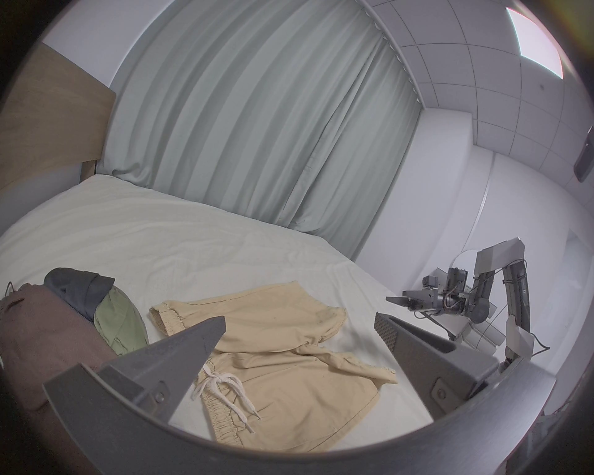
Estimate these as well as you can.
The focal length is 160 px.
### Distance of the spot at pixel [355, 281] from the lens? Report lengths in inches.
Depth: 36.5 inches.

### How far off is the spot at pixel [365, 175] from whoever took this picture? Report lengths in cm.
I'd say 164.0 centimetres.

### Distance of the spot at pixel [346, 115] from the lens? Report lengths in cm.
I'd say 117.1 centimetres.

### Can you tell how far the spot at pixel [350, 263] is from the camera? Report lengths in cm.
129.9 centimetres.

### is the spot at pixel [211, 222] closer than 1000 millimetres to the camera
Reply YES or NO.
YES

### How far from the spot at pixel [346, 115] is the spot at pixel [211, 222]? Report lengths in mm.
I get 1393 millimetres.

